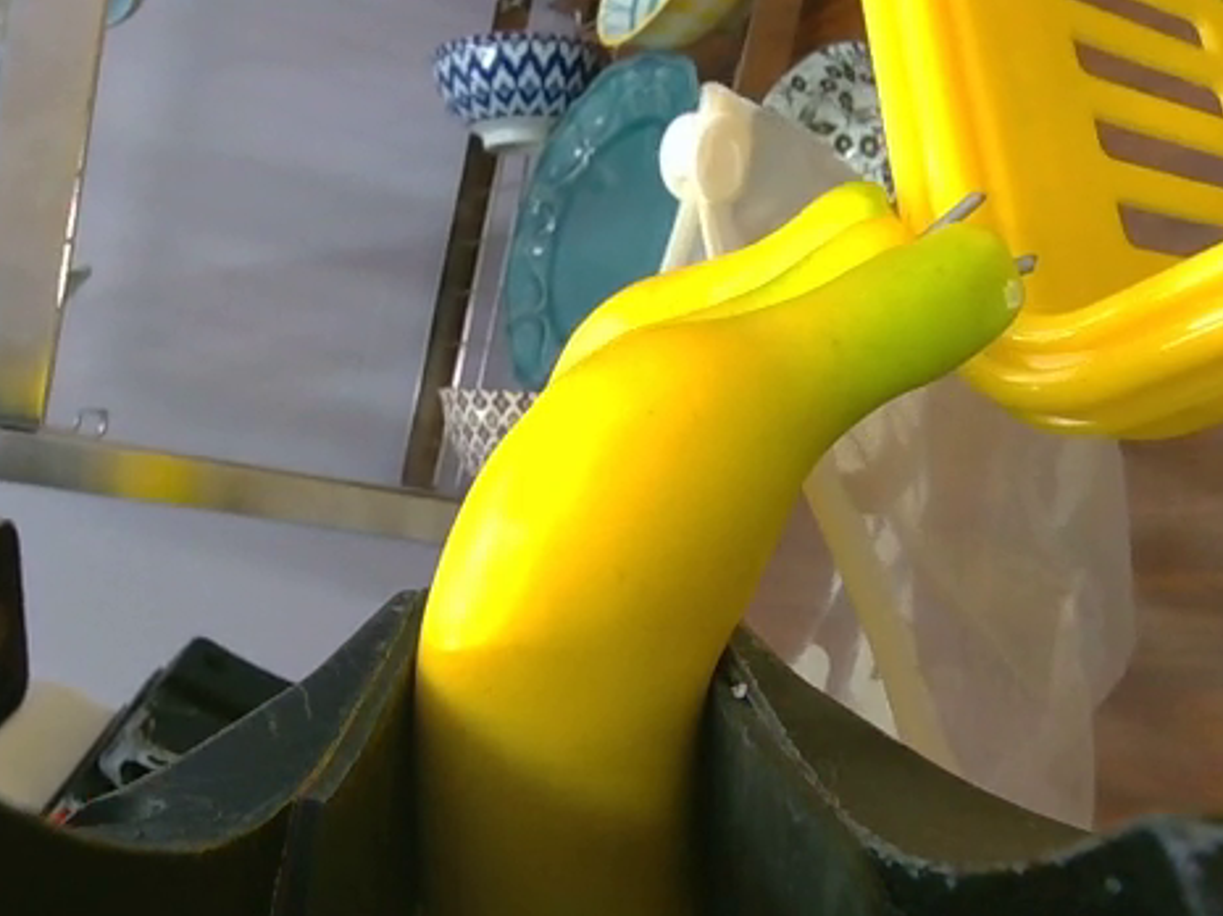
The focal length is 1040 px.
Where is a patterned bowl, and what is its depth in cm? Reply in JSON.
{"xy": [506, 82], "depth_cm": 62.2}
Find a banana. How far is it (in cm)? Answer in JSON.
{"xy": [616, 530], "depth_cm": 10.2}
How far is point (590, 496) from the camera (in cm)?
10.3
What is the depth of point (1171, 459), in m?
0.35
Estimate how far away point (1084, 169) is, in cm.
15.6
